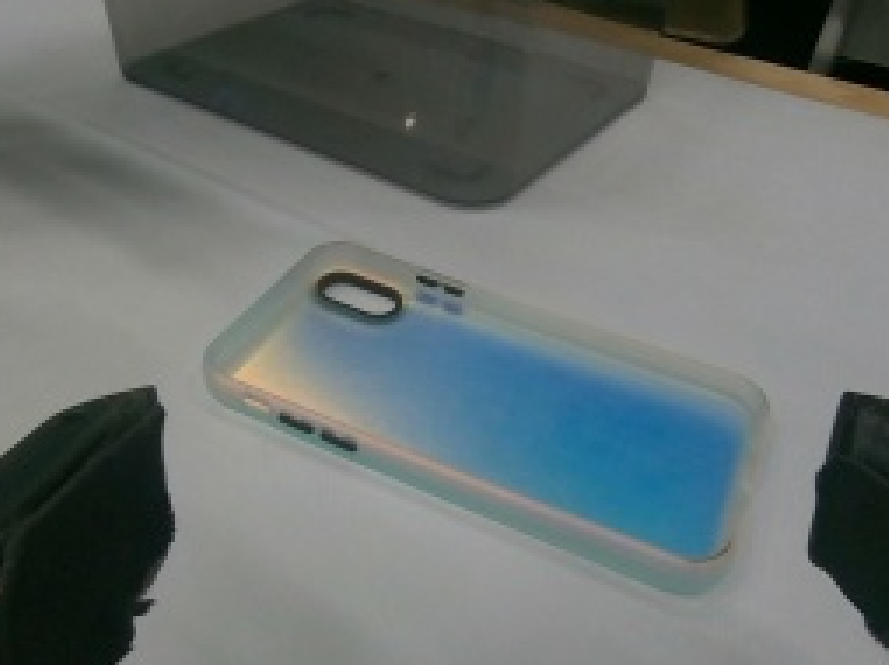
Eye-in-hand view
[request] Depth of the phone at (554, 425) from the viewer?
1. 0.036 meters 2. 0.117 meters 3. 0.210 meters 4. 0.065 meters
[reply] 3. 0.210 meters
[request] What would the phone at (554, 425) measure tip to tip?
1. 0.336 meters 2. 0.155 meters
[reply] 2. 0.155 meters
[request] The box at (421, 75) from the phone at (554, 425), distance?
1. 0.224 meters 2. 0.139 meters
[reply] 2. 0.139 meters
